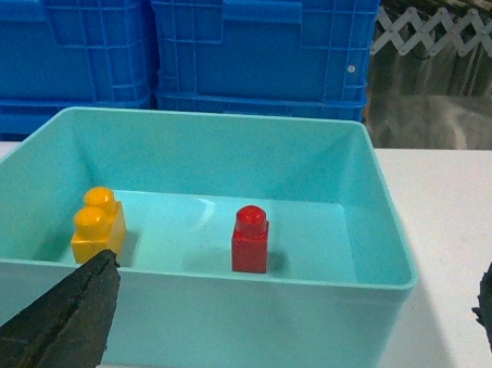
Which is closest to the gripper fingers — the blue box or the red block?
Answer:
The blue box
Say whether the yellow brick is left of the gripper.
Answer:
Yep
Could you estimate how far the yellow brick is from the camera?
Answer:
Approx. 35.6 centimeters
